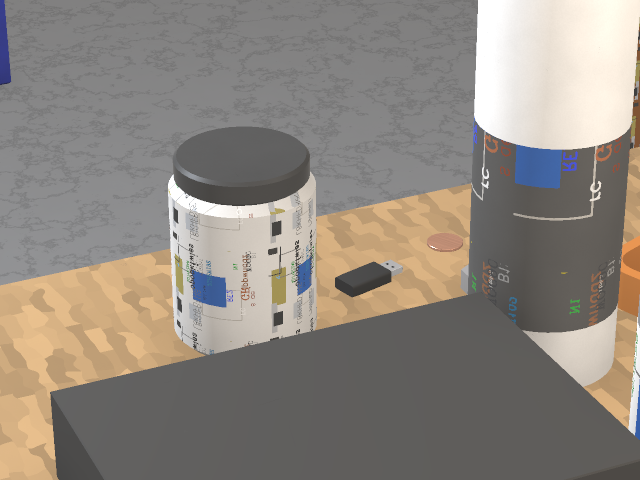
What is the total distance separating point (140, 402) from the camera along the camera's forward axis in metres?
1.030

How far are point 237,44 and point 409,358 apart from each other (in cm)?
270.4

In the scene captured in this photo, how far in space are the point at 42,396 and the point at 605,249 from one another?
1.093 ft

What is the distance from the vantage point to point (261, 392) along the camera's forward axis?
103.8 centimetres

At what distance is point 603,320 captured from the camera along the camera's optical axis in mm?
1134

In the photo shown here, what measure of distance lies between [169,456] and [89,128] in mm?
2449

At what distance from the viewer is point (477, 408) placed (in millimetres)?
1023

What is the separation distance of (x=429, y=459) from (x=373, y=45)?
9.124ft

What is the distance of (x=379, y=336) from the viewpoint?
108.9 centimetres

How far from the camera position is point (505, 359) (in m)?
1.067

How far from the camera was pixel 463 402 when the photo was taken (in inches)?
40.50

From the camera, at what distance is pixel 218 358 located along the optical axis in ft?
3.506

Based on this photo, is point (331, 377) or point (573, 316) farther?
point (573, 316)

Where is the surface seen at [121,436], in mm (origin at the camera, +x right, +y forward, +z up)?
(-101, 1002, -100)

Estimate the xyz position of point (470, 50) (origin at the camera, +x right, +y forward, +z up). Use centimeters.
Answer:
(28.2, 369.8, 35.5)

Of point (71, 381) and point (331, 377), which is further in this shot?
point (71, 381)

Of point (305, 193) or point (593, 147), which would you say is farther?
point (305, 193)

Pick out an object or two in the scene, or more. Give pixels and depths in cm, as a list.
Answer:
- plug [367, 277]: 124.5 cm
